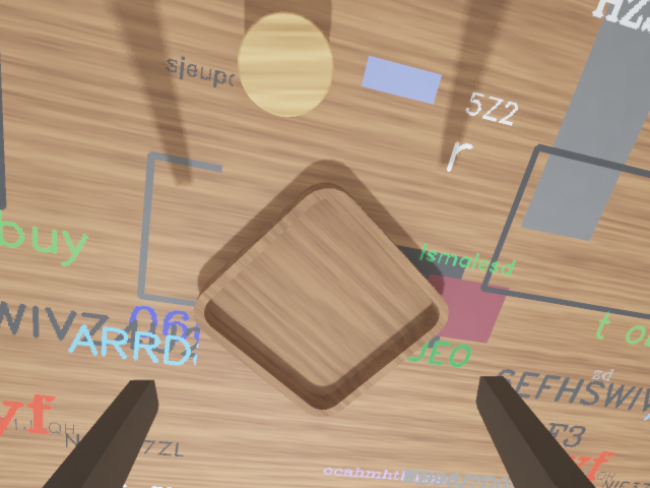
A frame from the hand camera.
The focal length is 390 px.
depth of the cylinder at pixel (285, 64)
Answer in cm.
13.9
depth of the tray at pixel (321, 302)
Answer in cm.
20.3
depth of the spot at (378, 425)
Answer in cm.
23.9
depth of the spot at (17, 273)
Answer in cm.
18.5
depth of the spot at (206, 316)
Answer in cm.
19.0
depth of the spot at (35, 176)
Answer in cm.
17.1
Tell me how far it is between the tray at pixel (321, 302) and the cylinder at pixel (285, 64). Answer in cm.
11.5
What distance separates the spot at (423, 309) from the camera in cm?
21.0
